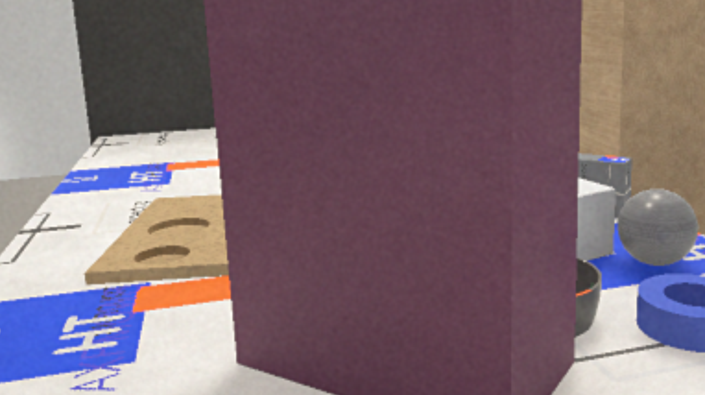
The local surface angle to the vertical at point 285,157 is 0°.
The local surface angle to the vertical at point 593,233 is 0°.
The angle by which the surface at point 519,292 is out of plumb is 0°.
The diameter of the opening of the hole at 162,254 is 38 mm.
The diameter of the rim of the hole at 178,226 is 48 mm.
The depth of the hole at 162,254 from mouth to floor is 7 mm.
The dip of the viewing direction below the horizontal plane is 16°.
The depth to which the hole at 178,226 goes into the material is 6 mm.
